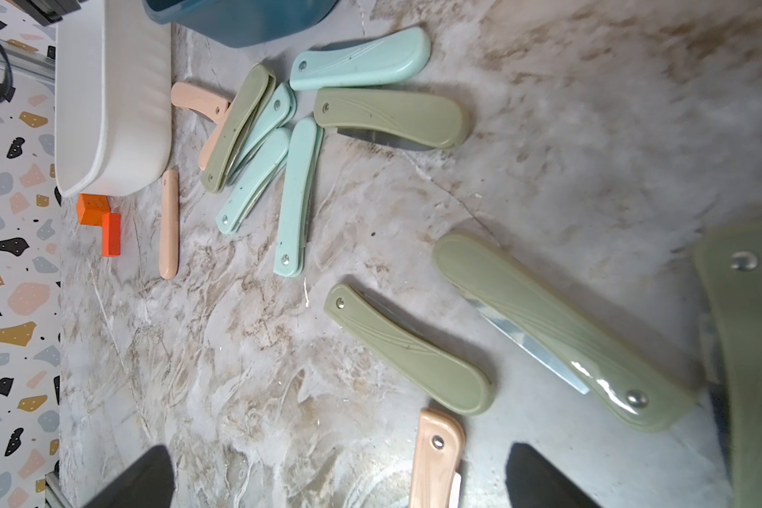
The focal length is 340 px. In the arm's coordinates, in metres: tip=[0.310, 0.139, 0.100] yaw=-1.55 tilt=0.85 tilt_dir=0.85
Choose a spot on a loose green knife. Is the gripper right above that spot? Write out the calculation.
Loose green knife: at (409, 357)
Where the gripper would land: (453, 400)
Error right in the picture: about -0.022 m
Error up in the picture: about 0.015 m
Picture right, in the arm's axes = (cos(yaw), sin(yaw)) = (cos(-1.55), sin(-1.55)) = (0.021, -1.000)
Picture up, in the arm's axes = (-sin(yaw), cos(yaw)) = (1.000, 0.021)
Move = error right * picture right + error up * picture up = -0.022 * (0.021, -1.000) + 0.015 * (1.000, 0.021) = (0.015, 0.022) m
Goal = tip + move = (0.310, 0.139) + (0.015, 0.022) = (0.325, 0.161) m
Distance to move = sqrt(0.015^2 + 0.022^2) = 0.027 m
Lined up (within 0.02 m)? 0.027 >= 0.02, so no
